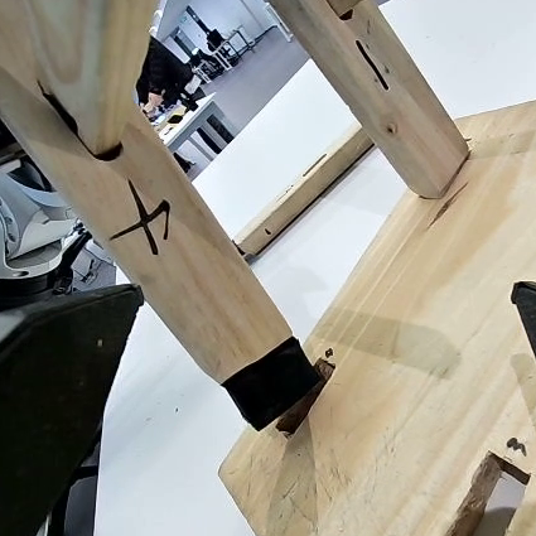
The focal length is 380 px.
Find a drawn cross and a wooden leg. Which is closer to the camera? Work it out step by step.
Drawn cross: at (163, 209), depth ~ 13.5 cm
Wooden leg: at (357, 49), depth ~ 18.1 cm
Comparison: 13.5 < 18.1
Closer to the camera: drawn cross
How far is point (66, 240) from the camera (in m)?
0.284
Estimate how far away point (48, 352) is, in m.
0.065
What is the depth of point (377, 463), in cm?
13.2
